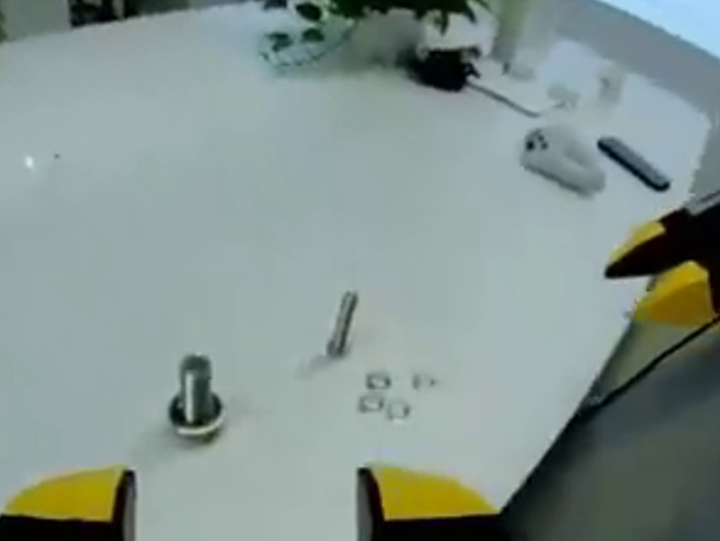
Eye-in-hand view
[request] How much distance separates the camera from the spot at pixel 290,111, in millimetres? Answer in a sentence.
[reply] The spot at pixel 290,111 lies at roughly 755 millimetres from the camera.
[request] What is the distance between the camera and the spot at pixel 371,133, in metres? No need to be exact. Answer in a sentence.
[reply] From the viewpoint of this photo, the spot at pixel 371,133 is 0.75 metres away.
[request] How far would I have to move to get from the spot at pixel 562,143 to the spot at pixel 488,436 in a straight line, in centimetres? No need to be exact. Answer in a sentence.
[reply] The direct distance between the spot at pixel 562,143 and the spot at pixel 488,436 works out to 52 centimetres.
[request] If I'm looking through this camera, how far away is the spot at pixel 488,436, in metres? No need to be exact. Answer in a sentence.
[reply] Relative to the camera, the spot at pixel 488,436 sits at a depth of 0.38 metres.
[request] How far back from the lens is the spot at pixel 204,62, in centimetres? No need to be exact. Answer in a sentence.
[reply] In this image, the depth of the spot at pixel 204,62 is roughly 88 centimetres.
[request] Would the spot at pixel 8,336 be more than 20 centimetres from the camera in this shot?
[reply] Yes
